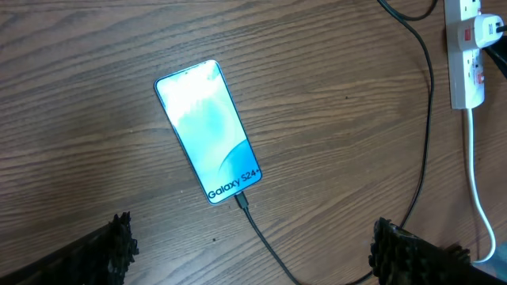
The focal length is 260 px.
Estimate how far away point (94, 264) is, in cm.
7.7
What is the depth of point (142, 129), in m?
0.280
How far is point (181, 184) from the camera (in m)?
0.302
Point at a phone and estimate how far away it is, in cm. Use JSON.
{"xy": [192, 90], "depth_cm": 28.8}
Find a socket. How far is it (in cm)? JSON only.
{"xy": [467, 59], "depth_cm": 43.8}
